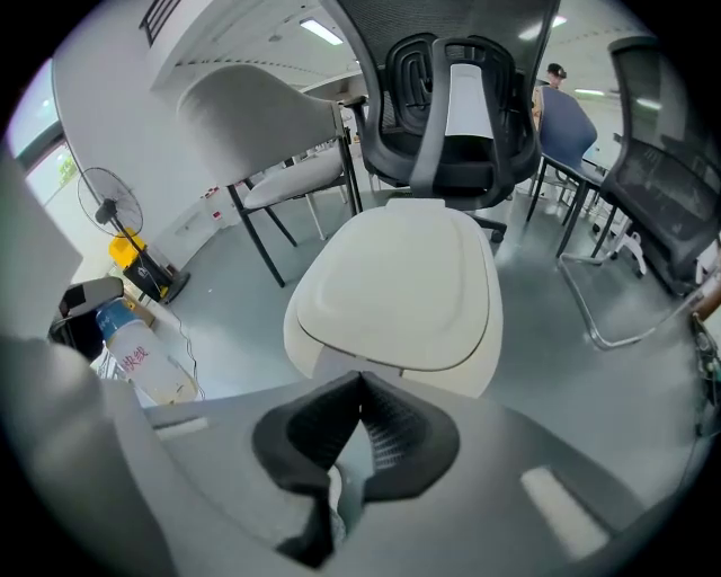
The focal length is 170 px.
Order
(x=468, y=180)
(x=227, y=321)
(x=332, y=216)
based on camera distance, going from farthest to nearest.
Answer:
(x=332, y=216), (x=227, y=321), (x=468, y=180)

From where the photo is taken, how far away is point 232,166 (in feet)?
1.043

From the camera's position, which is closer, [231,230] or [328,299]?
[328,299]

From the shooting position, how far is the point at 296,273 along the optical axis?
2.906ft

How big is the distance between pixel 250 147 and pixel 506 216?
1.022m

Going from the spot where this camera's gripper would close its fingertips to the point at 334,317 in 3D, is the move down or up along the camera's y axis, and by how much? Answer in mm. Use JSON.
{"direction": "up", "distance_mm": 27}

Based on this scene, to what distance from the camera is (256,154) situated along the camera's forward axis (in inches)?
12.35

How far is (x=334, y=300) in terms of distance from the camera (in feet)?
0.534

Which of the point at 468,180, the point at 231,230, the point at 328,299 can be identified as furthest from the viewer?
the point at 231,230

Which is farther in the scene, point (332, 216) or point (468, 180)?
point (332, 216)

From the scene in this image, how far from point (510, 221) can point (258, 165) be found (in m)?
1.251

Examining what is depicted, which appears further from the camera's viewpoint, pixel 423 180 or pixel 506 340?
pixel 506 340

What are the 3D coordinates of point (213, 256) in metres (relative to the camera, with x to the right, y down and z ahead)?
(-1.529, -0.326, 1.413)

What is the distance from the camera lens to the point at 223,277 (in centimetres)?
107.9

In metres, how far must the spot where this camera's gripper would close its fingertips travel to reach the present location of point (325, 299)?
0.078

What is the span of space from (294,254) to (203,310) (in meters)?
0.760

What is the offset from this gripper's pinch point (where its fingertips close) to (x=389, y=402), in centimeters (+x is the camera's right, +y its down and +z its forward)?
(2.1, 0.6, -3.0)

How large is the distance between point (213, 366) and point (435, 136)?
46.15 inches

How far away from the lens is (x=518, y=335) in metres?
0.434

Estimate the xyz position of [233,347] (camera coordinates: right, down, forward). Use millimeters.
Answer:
(-608, 283, 672)

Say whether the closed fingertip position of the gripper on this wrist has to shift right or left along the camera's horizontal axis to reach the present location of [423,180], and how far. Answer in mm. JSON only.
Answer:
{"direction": "right", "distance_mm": 146}

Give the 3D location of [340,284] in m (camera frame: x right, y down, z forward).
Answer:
(-0.022, -0.004, 0.173)

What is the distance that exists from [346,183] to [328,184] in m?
0.063

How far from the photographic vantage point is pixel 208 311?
0.883m

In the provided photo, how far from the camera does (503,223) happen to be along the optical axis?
646 millimetres

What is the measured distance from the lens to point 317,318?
154 mm

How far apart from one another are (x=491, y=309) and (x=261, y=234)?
5.431ft
